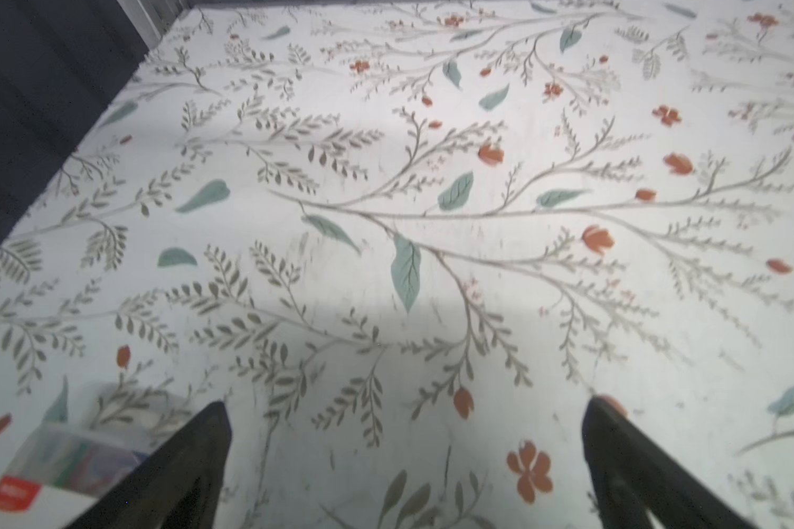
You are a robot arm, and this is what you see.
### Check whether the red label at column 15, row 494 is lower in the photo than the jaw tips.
Yes

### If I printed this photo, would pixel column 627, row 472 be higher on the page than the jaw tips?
No

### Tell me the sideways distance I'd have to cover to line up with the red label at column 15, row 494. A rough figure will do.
Left by 13 centimetres

